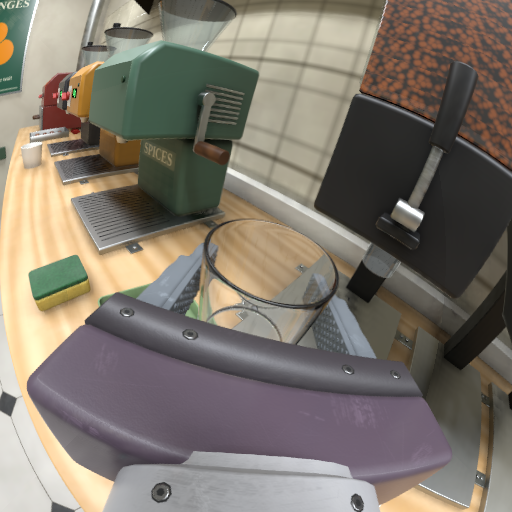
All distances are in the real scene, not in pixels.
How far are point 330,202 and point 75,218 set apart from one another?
53.3cm

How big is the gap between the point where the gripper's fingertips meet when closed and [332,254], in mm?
464

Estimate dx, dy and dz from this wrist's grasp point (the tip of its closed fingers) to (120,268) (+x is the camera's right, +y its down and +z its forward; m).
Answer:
(-0.237, 0.008, 0.186)

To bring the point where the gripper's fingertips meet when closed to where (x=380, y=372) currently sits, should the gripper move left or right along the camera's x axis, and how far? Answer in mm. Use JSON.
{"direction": "right", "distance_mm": 39}

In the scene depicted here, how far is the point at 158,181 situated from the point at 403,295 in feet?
2.128

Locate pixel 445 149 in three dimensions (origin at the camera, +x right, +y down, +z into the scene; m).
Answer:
(0.132, -0.074, 0.120)

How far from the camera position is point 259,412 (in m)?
0.046

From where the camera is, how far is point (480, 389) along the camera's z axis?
11.63 inches

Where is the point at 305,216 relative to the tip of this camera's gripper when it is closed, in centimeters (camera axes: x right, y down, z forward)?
(12.7, -11.8, 43.9)

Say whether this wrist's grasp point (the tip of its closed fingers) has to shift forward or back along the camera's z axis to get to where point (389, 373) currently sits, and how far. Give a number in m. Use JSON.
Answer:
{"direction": "back", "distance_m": 0.116}

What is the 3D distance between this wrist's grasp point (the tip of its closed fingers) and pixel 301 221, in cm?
47.9

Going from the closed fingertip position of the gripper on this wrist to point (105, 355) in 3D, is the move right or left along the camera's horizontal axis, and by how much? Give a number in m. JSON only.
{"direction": "left", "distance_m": 0.040}

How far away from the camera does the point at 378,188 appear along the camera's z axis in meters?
0.191

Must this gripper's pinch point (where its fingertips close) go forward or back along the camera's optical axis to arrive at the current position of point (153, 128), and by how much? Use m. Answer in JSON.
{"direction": "forward", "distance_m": 0.142}

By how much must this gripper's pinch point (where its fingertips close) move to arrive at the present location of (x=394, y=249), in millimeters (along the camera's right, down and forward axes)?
(123, -19, 12)

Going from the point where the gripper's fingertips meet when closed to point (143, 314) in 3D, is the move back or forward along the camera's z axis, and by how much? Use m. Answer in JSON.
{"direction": "back", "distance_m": 0.119}

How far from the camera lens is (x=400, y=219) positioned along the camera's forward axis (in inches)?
6.25

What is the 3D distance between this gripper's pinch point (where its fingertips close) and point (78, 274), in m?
0.288

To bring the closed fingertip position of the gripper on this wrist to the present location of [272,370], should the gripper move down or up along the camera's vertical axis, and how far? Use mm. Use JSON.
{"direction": "down", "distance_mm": 18}

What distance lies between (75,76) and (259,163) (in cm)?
68.8
